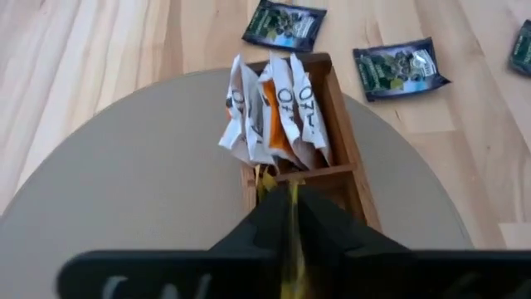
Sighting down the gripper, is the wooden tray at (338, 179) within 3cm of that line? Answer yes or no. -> no
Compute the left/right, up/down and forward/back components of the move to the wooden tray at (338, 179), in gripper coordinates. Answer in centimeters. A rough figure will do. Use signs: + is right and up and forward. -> (4, -2, 6)
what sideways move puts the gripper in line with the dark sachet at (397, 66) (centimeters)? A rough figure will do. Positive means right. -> 11
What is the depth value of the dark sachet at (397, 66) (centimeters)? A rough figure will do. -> 25
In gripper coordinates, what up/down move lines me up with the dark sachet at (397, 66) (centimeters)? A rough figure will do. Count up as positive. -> 4
